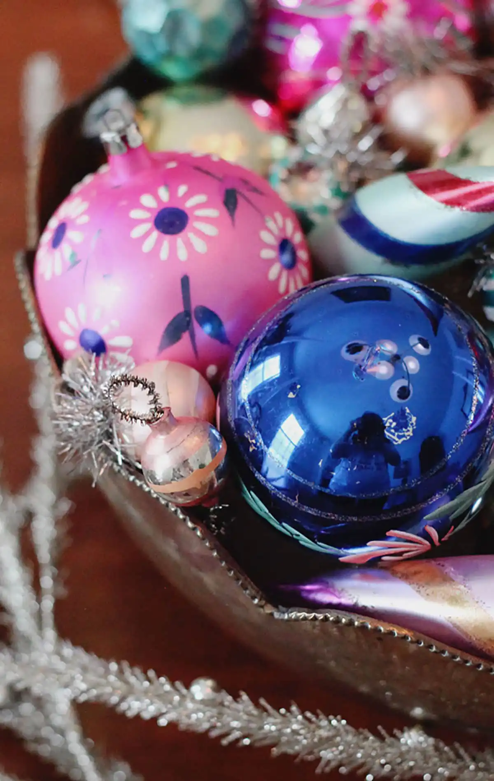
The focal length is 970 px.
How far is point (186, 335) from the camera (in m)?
0.227
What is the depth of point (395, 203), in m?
0.232
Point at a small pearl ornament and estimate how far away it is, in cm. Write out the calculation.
Pixel: (174, 447)
Opposite edges: (116, 375), (212, 494)
Size in pixels = sqrt((212 - 116)^2 + (494 - 375)^2) = 153 px
Actual size: about 3.2 cm
Distance = focal length * actual size / size in pixels = 970 * 3.2 / 153 = 20.3 cm
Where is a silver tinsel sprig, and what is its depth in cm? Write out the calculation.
Pixel: (88, 412)
Opposite edges: (88, 353), (94, 481)
Size in pixels = sqrt((94 - 88)^2 + (481 - 353)^2) = 128 px
Actual size: about 2.9 cm
Distance = focal length * actual size / size in pixels = 970 * 2.9 / 128 = 22.0 cm
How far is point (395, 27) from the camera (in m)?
0.300
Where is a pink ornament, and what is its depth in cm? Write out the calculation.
Pixel: (166, 259)
Opposite edges: (34, 283), (301, 234)
Size in pixels = sqrt((301 - 34)^2 + (283 - 234)^2) = 271 px
Actual size: about 6.5 cm
Distance = focal length * actual size / size in pixels = 970 * 6.5 / 271 = 23.3 cm
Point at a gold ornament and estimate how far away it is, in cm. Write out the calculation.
Pixel: (425, 114)
Opposite edges: (384, 130), (473, 96)
Size in pixels = sqrt((473 - 384)^2 + (130 - 96)^2) = 95 px
Actual size: about 2.9 cm
Distance = focal length * actual size / size in pixels = 970 * 2.9 / 95 = 29.6 cm
